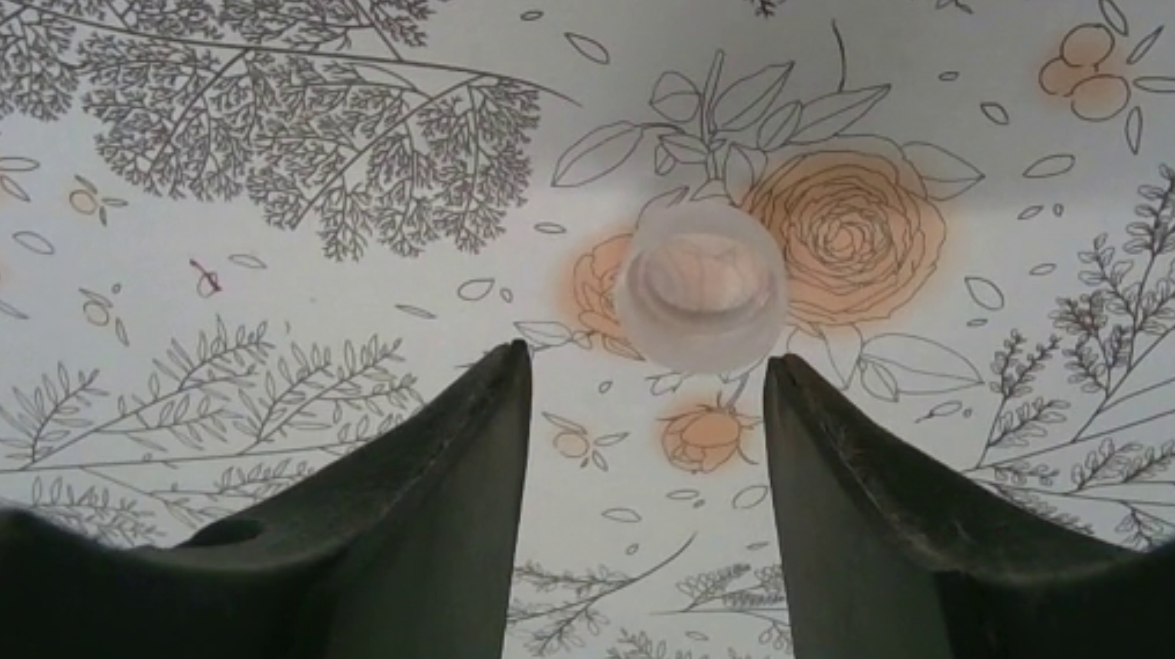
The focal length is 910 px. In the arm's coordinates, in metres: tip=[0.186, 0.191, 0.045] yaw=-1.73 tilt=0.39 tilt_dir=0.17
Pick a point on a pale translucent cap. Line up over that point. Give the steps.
Pale translucent cap: at (701, 290)
Spot straight below the gripper: (672, 264)
Error right in the picture ≈ 0.006 m
Error up in the picture ≈ -0.005 m
Picture right, in the arm's axes = (cos(yaw), sin(yaw)) = (cos(-1.73), sin(-1.73)) = (-0.159, -0.987)
Picture up, in the arm's axes = (-sin(yaw), cos(yaw)) = (0.987, -0.159)
Move = error right × picture right + error up × picture up = 0.006 × (-0.159, -0.987) + (-0.005) × (0.987, -0.159) = (-0.006, -0.005) m
Goal = tip + move = (0.186, 0.191) + (-0.006, -0.005) = (0.180, 0.186) m
Distance to move = √((-0.006)² + (-0.005)²) = 0.008 m
Lined up before the move (within 0.02 m)? 0.008 < 0.02, so yes
